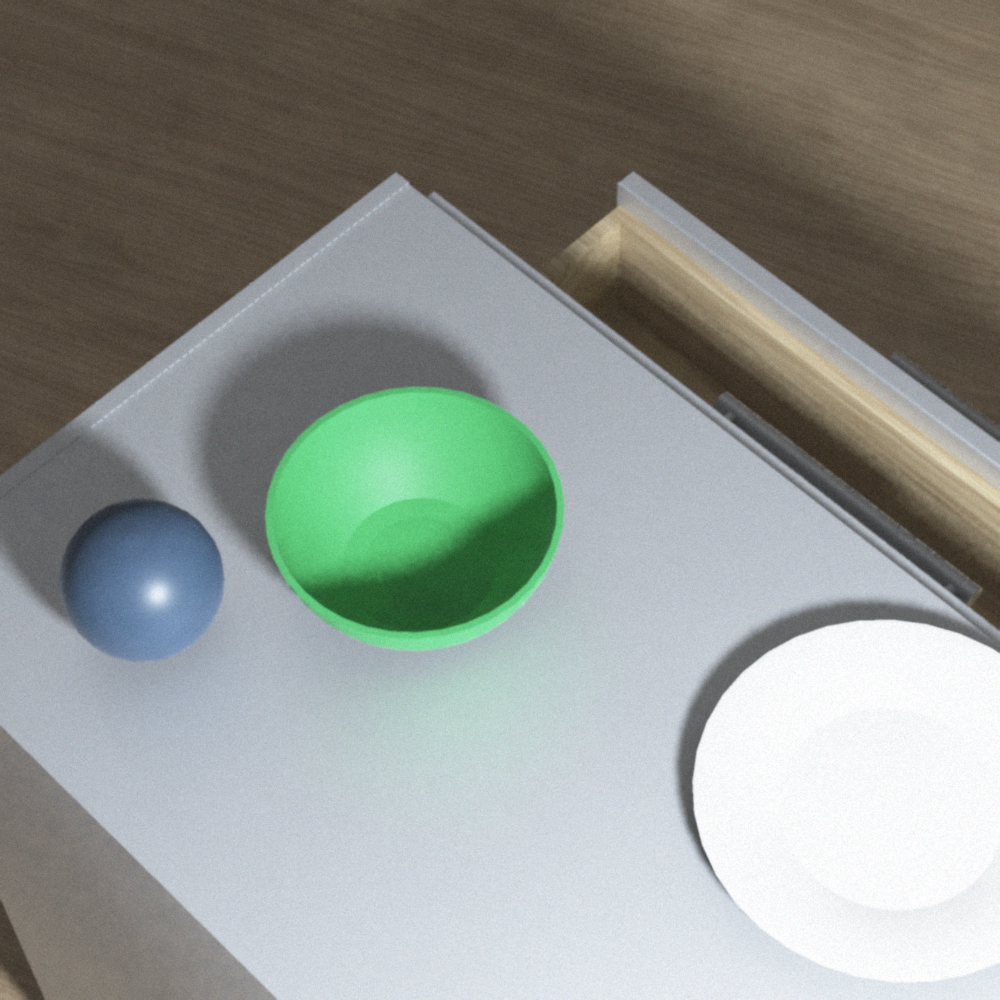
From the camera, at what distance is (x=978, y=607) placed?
1.346 metres

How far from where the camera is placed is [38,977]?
1.470 meters

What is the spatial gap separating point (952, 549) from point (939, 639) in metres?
0.278

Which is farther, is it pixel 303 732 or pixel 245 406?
pixel 245 406

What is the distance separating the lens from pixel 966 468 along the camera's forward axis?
1303 mm

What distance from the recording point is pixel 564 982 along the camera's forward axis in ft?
3.339

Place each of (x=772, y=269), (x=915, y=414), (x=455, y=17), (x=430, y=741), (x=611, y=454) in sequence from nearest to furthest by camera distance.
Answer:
(x=430, y=741) < (x=611, y=454) < (x=915, y=414) < (x=772, y=269) < (x=455, y=17)

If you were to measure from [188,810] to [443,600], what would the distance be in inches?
5.51

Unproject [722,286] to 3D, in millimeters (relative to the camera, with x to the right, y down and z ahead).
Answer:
(116, -112, 1368)

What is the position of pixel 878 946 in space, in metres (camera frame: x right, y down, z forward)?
(0.146, 0.172, 1.010)

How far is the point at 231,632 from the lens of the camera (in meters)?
1.106

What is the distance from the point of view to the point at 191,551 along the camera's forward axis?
1.060m

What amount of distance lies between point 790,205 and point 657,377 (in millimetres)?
758

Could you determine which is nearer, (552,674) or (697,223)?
(552,674)

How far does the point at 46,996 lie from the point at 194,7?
858 millimetres

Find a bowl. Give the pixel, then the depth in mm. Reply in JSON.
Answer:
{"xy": [415, 517], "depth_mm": 1131}

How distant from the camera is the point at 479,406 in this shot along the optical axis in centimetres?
111.0

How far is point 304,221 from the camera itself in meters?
1.916
